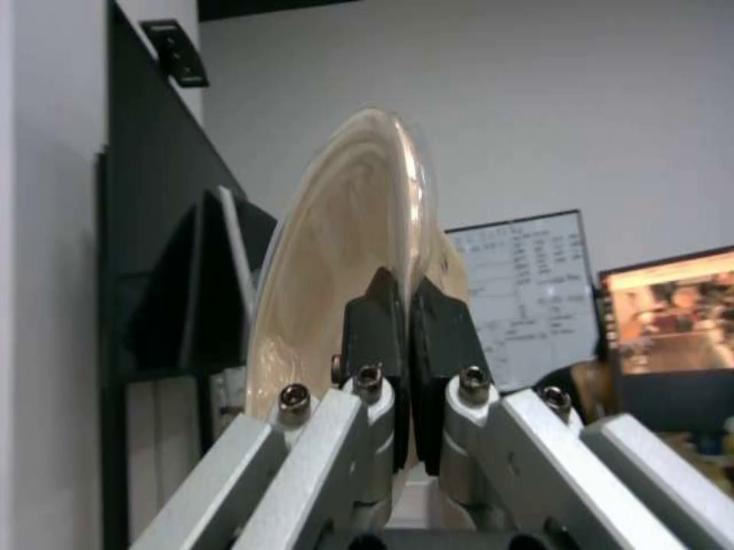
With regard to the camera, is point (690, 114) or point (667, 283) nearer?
point (667, 283)

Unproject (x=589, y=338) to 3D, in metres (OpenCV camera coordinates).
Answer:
(1.502, 0.322, 2.488)

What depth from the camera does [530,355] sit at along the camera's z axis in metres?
2.464

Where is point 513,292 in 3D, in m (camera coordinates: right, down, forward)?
(0.980, 0.088, 2.496)

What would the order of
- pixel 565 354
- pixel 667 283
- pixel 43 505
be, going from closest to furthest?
pixel 43 505
pixel 667 283
pixel 565 354

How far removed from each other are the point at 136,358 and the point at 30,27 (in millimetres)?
567

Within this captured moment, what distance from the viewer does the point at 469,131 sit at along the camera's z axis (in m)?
2.673

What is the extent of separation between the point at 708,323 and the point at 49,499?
62.56 inches

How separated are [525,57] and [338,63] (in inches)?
54.81

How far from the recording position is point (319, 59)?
8.984 feet

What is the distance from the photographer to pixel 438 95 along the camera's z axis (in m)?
2.699

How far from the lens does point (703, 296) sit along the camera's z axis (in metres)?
1.007

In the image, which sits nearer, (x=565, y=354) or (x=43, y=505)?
(x=43, y=505)

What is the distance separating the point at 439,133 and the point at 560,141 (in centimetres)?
88.0

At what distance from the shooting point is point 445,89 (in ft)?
8.863

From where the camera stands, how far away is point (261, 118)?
2.699 meters

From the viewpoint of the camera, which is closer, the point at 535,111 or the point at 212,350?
the point at 212,350

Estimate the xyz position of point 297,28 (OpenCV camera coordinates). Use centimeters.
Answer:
(-54.6, -140.0, 276.6)

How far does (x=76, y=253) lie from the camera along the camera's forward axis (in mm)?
819

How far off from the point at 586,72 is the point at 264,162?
2430 mm

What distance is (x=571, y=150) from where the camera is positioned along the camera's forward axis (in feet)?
8.712

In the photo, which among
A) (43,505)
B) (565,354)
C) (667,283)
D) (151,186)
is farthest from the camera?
(565,354)

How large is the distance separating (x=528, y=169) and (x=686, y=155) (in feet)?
3.810
